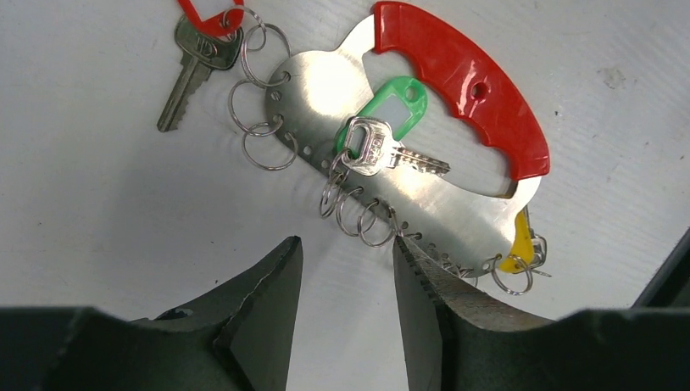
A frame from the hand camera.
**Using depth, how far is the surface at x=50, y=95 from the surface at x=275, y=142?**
Close to 9 cm.

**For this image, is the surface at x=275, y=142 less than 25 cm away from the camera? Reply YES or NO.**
YES

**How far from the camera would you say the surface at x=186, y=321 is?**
Somewhere near 7 cm.

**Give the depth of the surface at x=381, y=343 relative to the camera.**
It's roughly 21 cm from the lens.

